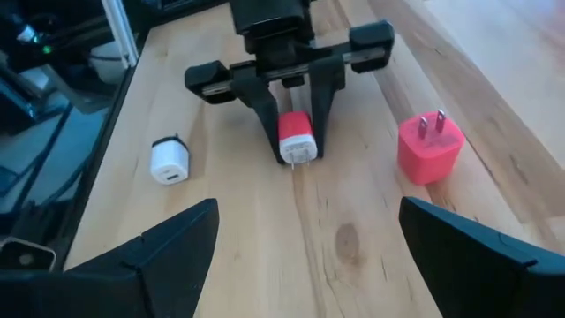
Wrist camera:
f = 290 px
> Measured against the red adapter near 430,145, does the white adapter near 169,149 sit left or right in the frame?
left
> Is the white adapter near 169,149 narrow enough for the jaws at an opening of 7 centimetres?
yes
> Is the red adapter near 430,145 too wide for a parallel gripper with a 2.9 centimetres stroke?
yes
